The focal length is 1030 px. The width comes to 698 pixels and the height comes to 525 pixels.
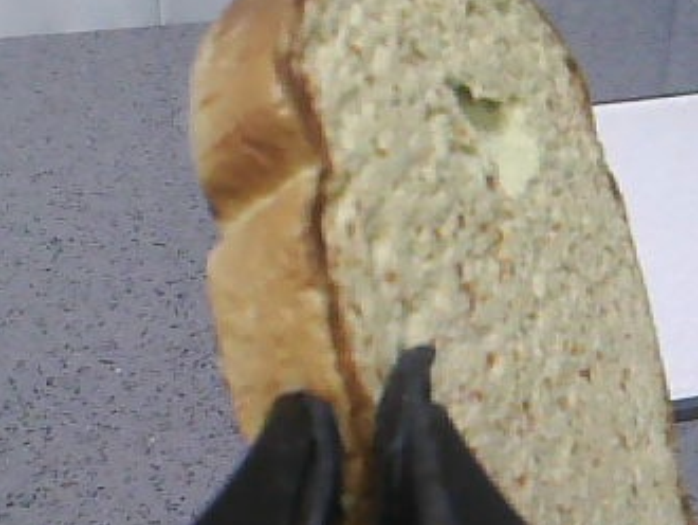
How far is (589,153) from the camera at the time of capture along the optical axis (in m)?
0.184

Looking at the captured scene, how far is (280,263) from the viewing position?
124mm

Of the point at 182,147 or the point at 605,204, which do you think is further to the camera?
the point at 182,147

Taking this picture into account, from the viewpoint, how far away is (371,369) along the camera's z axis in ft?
0.405

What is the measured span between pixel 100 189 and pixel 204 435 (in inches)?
7.57

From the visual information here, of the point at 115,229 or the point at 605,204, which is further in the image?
the point at 115,229

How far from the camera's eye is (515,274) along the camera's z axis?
6.13 inches

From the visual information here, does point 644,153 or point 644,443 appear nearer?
point 644,443

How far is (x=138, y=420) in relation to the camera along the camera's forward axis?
41.9cm

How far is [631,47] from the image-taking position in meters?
0.693

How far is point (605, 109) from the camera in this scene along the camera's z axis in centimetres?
61.1

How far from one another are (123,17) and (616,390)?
0.605m

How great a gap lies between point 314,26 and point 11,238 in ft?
1.385

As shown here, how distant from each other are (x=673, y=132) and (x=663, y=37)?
14.4 centimetres

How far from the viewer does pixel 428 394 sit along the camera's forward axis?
12.2cm

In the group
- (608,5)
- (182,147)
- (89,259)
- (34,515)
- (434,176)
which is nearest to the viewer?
(434,176)

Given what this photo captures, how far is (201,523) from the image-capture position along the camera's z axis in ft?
0.297

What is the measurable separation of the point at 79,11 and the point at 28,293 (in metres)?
0.290

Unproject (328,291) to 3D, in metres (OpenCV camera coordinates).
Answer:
(-0.002, 0.003, 0.121)

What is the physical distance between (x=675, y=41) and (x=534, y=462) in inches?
24.08

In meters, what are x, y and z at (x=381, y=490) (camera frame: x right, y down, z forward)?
(0.003, 0.024, 0.111)

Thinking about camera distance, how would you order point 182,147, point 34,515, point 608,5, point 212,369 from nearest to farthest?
1. point 34,515
2. point 212,369
3. point 182,147
4. point 608,5

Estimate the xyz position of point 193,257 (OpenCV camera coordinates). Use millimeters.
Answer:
(-76, -3, 506)
